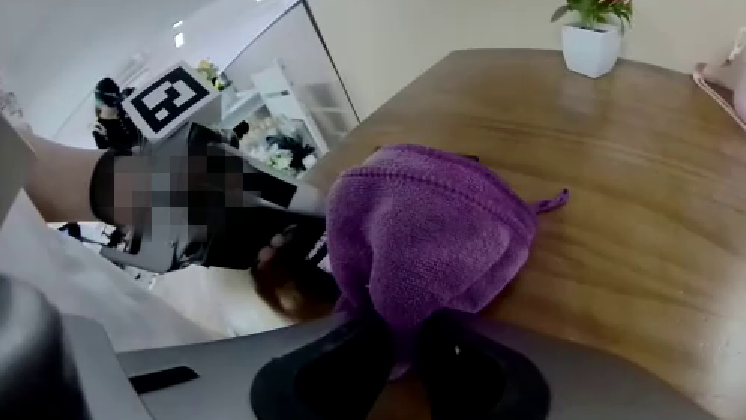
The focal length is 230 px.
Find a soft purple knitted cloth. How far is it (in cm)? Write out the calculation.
Pixel: (430, 233)
Edges: (405, 330), (461, 156)
Apparent span = √((461 - 405)² + (330 - 156)²) = 183 px
Real span ≈ 8.3 cm
Depth = focal length · real span / apparent span = 230 · 8.3 / 183 = 10.4 cm
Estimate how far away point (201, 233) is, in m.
0.15
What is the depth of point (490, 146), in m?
0.21
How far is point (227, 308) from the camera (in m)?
0.17
